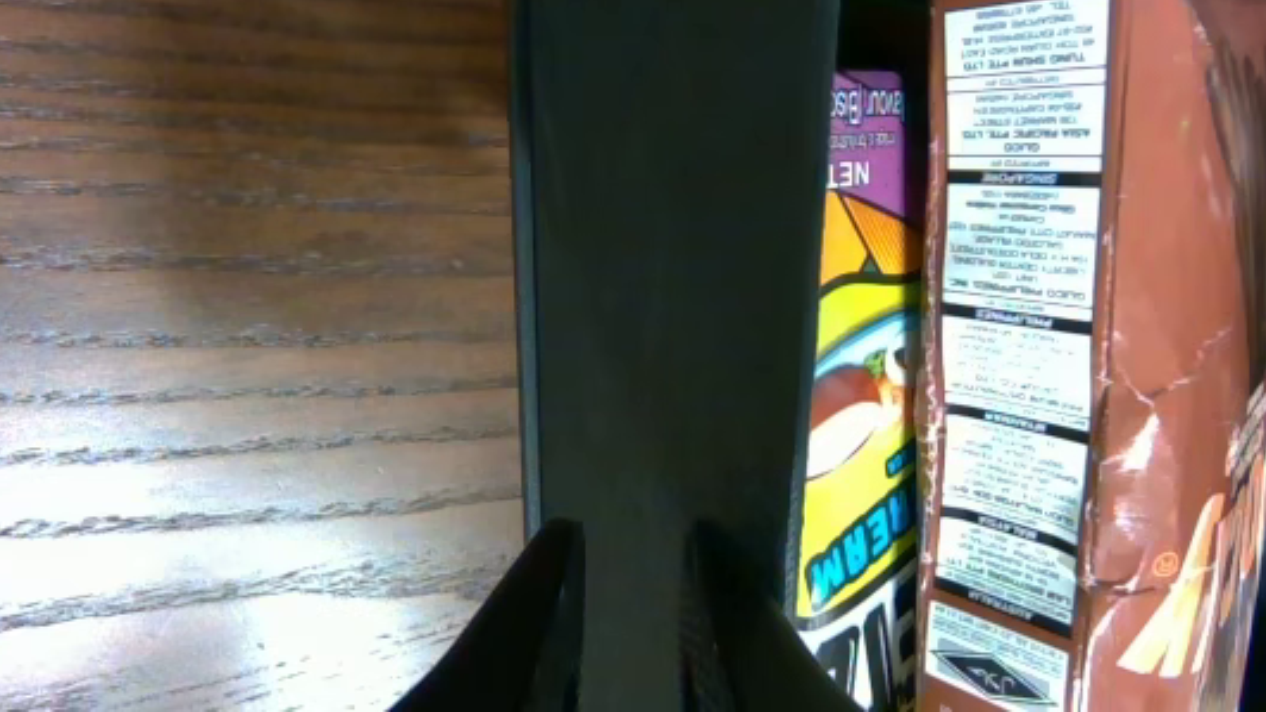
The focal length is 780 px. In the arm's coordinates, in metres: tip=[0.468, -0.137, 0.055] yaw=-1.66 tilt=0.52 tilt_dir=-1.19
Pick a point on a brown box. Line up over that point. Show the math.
Brown box: at (1126, 53)
Where the gripper would land: (479, 390)
Error right in the image ≈ 0.050 m
Error up in the image ≈ 0.061 m
Image right, in the arm's axes = (cos(yaw), sin(yaw)) = (cos(-1.66), sin(-1.66)) = (-0.089, -0.996)
Image up, in the arm's axes = (-sin(yaw), cos(yaw)) = (0.996, -0.089)
Move = error right × image right + error up × image up = 0.050 × (-0.089, -0.996) + 0.061 × (0.996, -0.089) = (0.056, -0.055) m
Target = tip + move = (0.468, -0.137) + (0.056, -0.055) = (0.524, -0.192) m
Length of the move = √(0.056² + (-0.055)²) = 0.078 m
Lined up to begin with (within 0.02 m)? 0.078 ≥ 0.02, so no
